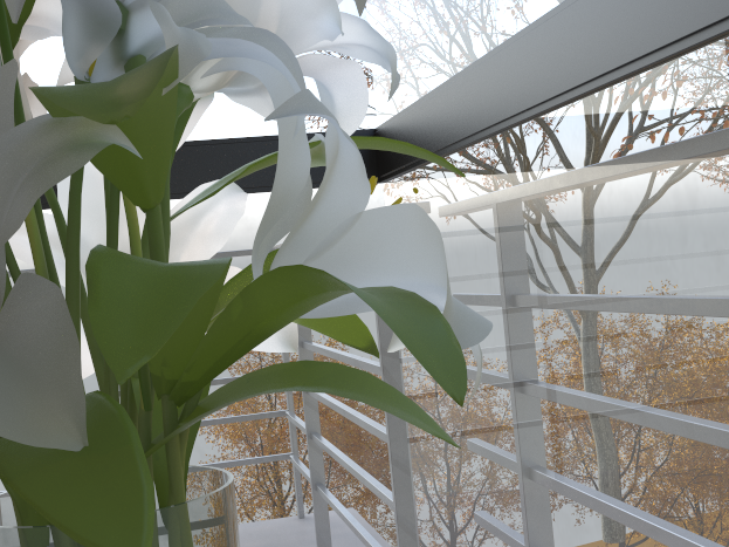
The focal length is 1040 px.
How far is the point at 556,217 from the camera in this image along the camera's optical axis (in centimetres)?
298

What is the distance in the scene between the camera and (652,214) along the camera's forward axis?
2838 millimetres

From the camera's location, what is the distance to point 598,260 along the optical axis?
2824mm

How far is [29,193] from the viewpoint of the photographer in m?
0.41

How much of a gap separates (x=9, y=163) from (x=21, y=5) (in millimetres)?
86

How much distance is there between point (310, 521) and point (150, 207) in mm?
7386

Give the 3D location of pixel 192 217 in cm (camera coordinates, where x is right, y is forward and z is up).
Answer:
(-12, 74, 4)

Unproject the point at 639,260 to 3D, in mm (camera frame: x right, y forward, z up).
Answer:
(754, 2847, 35)

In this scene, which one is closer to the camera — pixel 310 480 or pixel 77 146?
pixel 77 146

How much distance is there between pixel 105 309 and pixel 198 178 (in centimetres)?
138

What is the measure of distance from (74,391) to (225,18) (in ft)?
0.74

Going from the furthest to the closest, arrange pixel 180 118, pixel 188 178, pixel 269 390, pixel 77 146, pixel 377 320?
1. pixel 377 320
2. pixel 188 178
3. pixel 180 118
4. pixel 269 390
5. pixel 77 146

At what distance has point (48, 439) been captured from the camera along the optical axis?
39 cm

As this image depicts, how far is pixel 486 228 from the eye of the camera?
3.24 m

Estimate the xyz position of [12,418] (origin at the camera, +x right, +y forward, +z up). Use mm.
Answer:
(-131, 385, -54)

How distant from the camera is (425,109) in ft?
4.80

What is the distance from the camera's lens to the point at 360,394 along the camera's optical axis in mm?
517

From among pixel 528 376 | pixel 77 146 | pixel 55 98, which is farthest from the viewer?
pixel 528 376

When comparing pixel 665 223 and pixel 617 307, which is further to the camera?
pixel 617 307

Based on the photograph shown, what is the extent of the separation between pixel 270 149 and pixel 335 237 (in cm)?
125

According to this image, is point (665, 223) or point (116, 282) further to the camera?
point (665, 223)

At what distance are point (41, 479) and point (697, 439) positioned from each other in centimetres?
440

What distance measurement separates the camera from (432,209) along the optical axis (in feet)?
11.6
